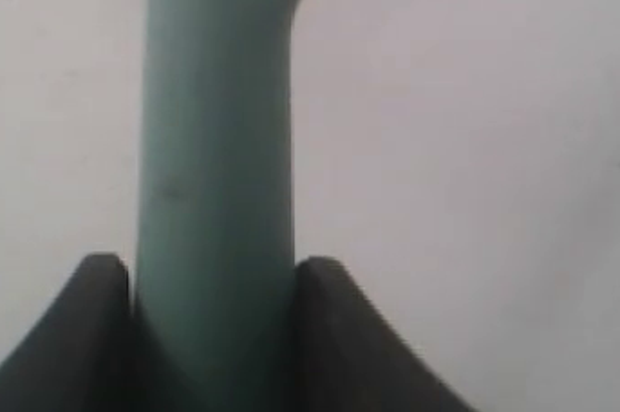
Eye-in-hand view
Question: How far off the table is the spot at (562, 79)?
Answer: 0.0 inches

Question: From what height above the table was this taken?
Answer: 11.9 inches

